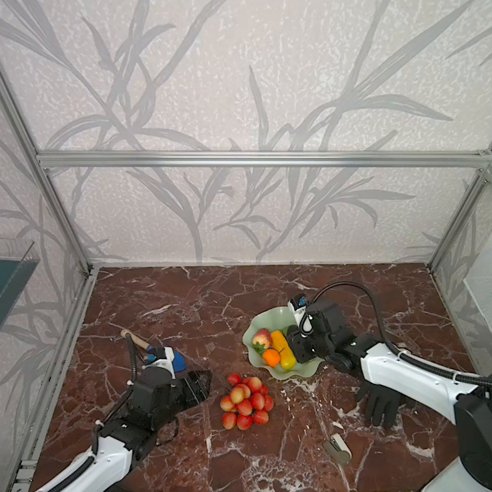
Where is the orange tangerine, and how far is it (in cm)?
(271, 357), 97.5 cm
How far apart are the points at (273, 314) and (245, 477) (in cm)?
42.8
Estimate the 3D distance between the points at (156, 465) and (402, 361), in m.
0.591
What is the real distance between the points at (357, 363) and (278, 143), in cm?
61.4
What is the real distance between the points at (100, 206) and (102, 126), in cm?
24.5
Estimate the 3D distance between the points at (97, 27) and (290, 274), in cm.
81.2
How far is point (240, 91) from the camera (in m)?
0.858
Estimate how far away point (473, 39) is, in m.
0.782
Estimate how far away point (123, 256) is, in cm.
124.4
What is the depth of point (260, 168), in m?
1.011
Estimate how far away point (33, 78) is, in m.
0.823
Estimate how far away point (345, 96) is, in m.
0.868
